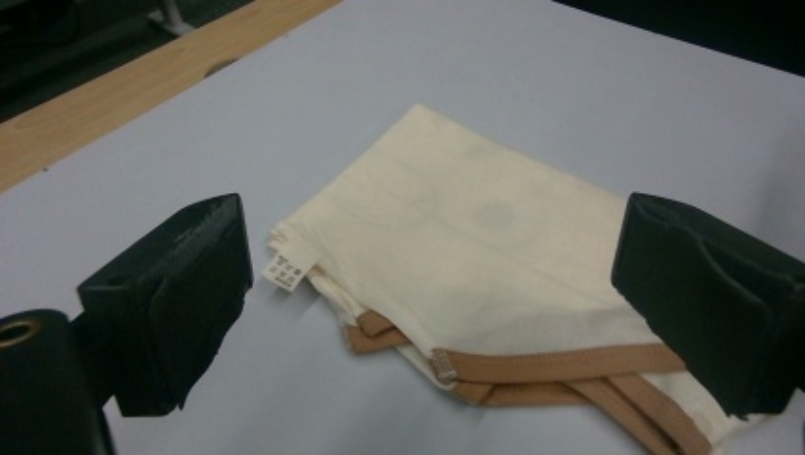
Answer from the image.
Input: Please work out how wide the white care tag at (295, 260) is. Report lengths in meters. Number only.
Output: 0.026
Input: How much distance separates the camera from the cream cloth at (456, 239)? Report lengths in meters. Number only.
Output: 0.222
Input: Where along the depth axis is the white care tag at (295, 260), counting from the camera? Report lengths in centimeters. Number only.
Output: 20.4
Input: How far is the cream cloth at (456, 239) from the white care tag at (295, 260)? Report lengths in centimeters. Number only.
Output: 8.5
